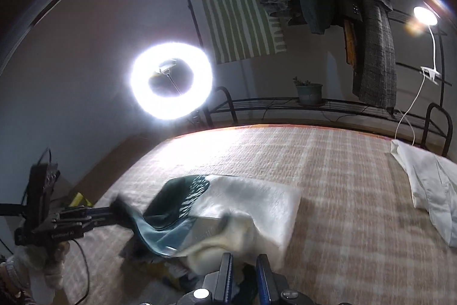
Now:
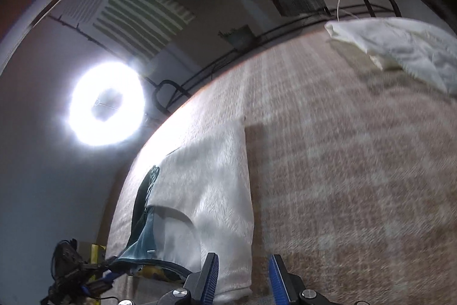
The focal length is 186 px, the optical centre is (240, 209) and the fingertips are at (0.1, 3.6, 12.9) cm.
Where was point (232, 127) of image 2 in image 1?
[292, 191]
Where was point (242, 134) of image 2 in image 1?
[298, 203]
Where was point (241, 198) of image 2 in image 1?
[279, 255]
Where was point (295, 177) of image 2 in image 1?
[326, 264]
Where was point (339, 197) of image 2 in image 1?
[350, 291]
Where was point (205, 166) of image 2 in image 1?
[256, 210]
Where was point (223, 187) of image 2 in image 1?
[267, 238]
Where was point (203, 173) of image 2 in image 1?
[253, 215]
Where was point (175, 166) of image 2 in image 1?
[226, 192]
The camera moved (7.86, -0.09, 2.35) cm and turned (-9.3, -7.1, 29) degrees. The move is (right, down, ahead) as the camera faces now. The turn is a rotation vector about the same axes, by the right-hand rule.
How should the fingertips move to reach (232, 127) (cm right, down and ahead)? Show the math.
In image 1: (292, 191)
Lens distortion: small
Corrected for the turn = (292, 191) rotated by (9.3, 7.1, -29) degrees = (295, 128)
Shift in x = 295 - 232 = 63 px
Pixels from centre = 295 - 240 = 55 px
Depth = (focal length * move right - pixels from centre * move ahead) / shift = (186 * 7.86 - 55 * 2.35) / 63 = (1461.96 - 129.25) / 63 = 1332.71 / 63 = 21.2 cm
Right of the camera ≈ -1.0 cm
Down from the camera ≈ -10.1 cm
Offset = (right, down, depth) - fingertips = (-1.0, -10.1, 21.2) - (0.1, 3.6, 12.9) = (-1.1, -13.7, 8.3) cm
If I closed now, would that point be between the fingertips? no
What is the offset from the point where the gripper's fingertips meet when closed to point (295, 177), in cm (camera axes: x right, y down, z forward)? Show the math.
In image 1: (326, 264)
Lens distortion: too large to triangulate
Depth by eye ≈ 14.5 cm
Right of the camera ≈ 4.5 cm
Down from the camera ≈ -2.6 cm
Offset = (right, down, depth) - fingertips = (4.5, -2.6, 14.5) - (0.1, 3.6, 12.9) = (4.4, -6.2, 1.6) cm
If I closed now, would that point be between the fingertips? no
